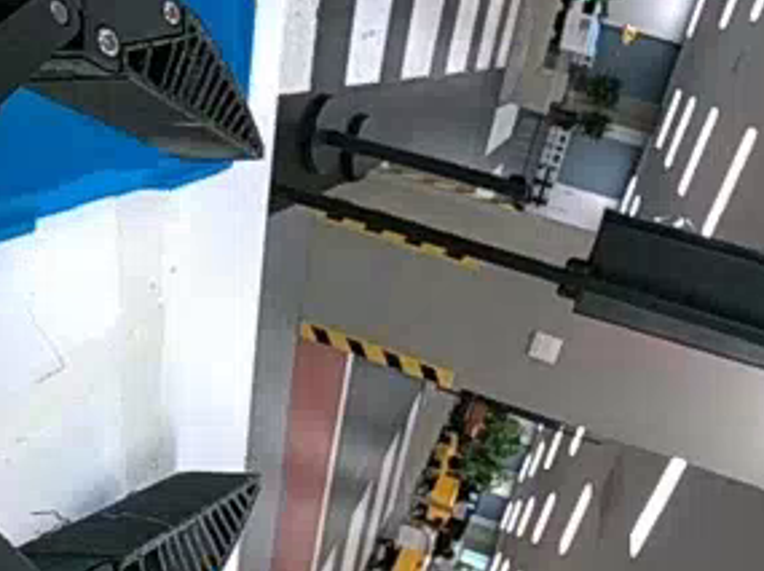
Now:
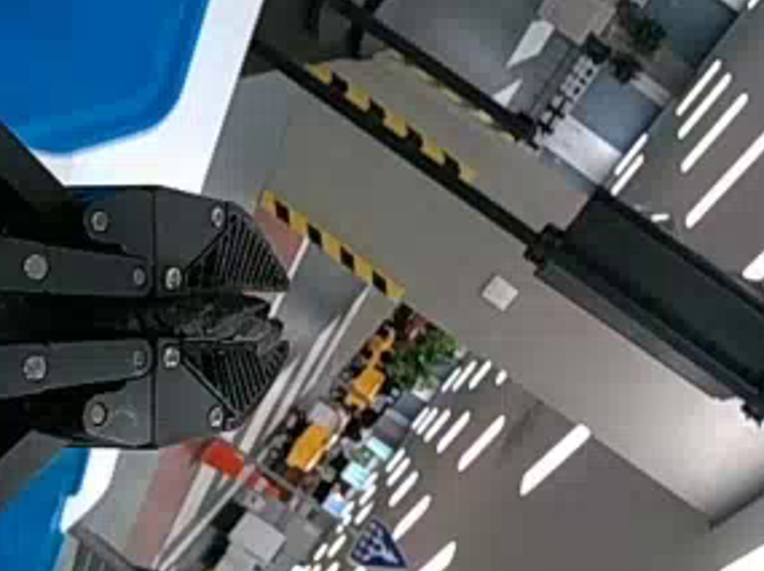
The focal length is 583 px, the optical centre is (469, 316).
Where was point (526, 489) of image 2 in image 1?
[636, 548]
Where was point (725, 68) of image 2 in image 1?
[687, 93]
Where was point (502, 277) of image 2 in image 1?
[543, 332]
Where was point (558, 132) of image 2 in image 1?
[552, 201]
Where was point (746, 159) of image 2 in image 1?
[738, 162]
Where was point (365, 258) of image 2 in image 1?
[409, 354]
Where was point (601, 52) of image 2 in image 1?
[568, 118]
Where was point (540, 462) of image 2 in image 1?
[641, 517]
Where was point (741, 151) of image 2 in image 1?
[730, 158]
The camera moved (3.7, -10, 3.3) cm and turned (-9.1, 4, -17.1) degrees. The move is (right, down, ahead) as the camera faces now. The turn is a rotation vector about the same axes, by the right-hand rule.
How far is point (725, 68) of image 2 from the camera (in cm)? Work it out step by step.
In image 1: (687, 93)
Lens distortion: small
Corrected for the turn = (687, 93) rotated by (9.1, -4, 17.1) degrees = (726, 62)
Disparity in y = 62 - 68 = -6 px, too small to triangulate
Depth ≈ 1006.0 cm
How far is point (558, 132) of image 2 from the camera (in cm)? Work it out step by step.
In image 1: (552, 201)
Lens distortion: small
Corrected for the turn = (552, 201) rotated by (9.1, -4, 17.1) degrees = (559, 129)
Disparity in y = 129 - 132 = -3 px, too small to triangulate
Depth ≈ 1208.8 cm
